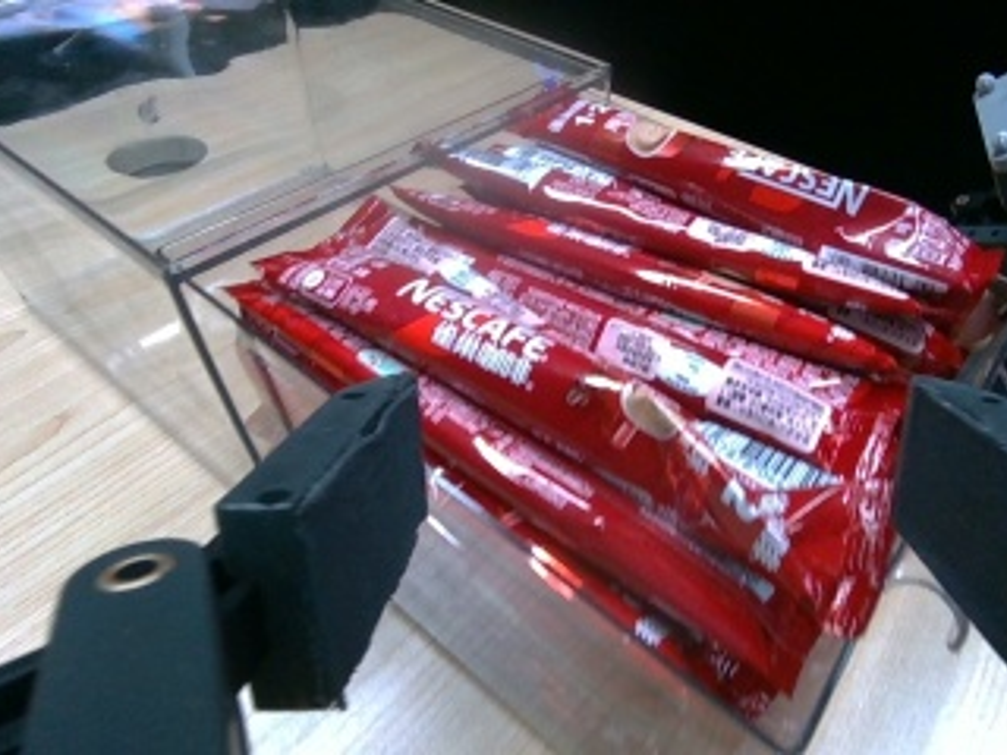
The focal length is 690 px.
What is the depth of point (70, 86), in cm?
25.3
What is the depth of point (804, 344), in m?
0.15
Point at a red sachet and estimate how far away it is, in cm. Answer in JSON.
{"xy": [866, 228], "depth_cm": 17.4}
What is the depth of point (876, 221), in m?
0.17
